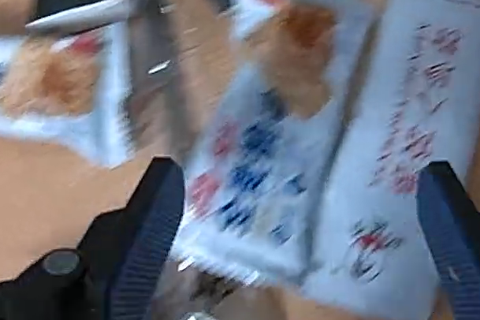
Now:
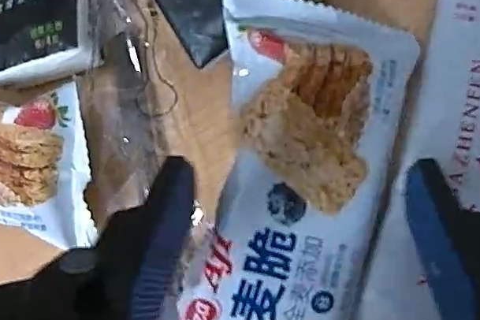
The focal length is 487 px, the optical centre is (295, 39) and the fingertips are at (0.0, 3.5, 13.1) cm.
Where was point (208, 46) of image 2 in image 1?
out of view
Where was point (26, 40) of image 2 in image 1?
out of view
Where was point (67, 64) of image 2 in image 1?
[107, 12]
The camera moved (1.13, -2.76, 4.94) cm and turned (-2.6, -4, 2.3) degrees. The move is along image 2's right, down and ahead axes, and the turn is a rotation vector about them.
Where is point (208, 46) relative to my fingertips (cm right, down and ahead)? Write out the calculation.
In image 1: out of view, so can't triangulate
Depth ≈ 13.6 cm
Right of the camera = (x - centre x) * depth / focal length = (208 - 295) * 13.6 / 487 = -2.4 cm
Down from the camera = (y - centre y) * depth / focal length = (46 - 39) * 13.6 / 487 = 0.2 cm
Offset = (right, down, depth) - fingertips = (-2.4, 0.2, 13.6) - (0.0, 3.5, 13.1) = (-2.4, -3.3, 0.5) cm
If I closed now, would that point be between the fingertips? no
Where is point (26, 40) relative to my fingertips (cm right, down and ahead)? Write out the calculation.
In image 1: out of view, so can't triangulate
Depth ≈ 14.7 cm
Right of the camera ≈ -9.1 cm
Down from the camera ≈ 0.1 cm
Offset = (right, down, depth) - fingertips = (-9.1, 0.1, 14.7) - (0.0, 3.5, 13.1) = (-9.1, -3.4, 1.6) cm
If I closed now, would that point be between the fingertips? no
